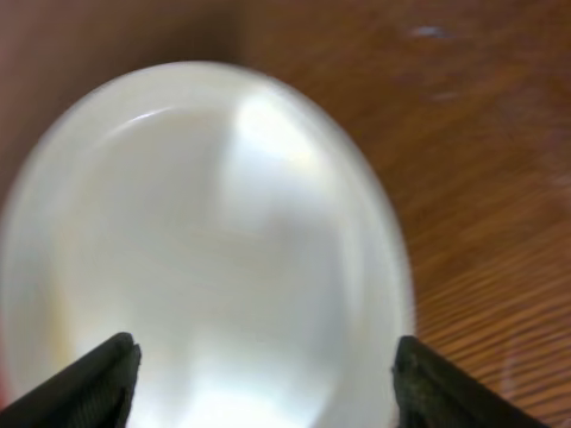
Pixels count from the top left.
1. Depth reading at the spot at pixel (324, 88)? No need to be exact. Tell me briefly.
It's about 0.16m away.
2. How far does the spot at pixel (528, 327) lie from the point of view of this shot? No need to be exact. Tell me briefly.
I'd say 0.13m.
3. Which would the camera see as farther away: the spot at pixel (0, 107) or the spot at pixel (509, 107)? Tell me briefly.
the spot at pixel (0, 107)
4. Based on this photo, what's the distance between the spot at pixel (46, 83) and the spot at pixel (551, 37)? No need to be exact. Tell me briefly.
Best guess: 0.25m.
